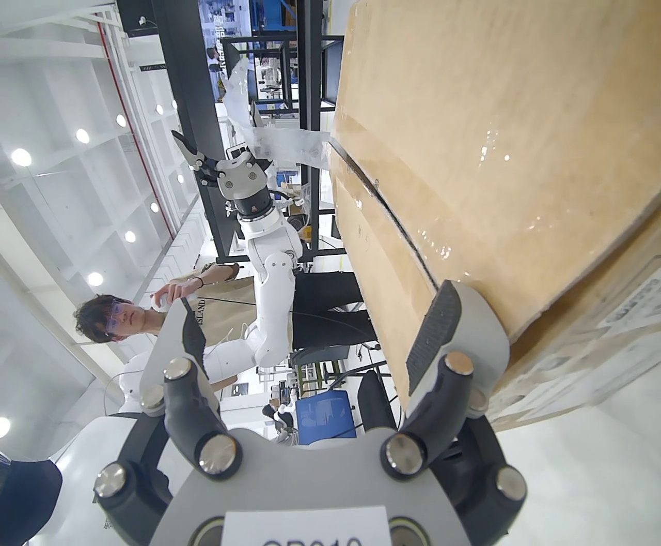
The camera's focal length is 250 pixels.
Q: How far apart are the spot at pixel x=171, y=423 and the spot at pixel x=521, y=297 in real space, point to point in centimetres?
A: Around 10.4 cm, point to point.
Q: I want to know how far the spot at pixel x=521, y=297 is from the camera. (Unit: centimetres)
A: It's about 7.4 cm away.
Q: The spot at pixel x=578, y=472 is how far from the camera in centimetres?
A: Looks like 20.9 cm.
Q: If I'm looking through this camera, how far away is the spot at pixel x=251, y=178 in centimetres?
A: It's roughly 38.6 cm from the lens.
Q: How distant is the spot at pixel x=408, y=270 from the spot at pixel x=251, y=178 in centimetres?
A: That's roughly 32.5 cm.
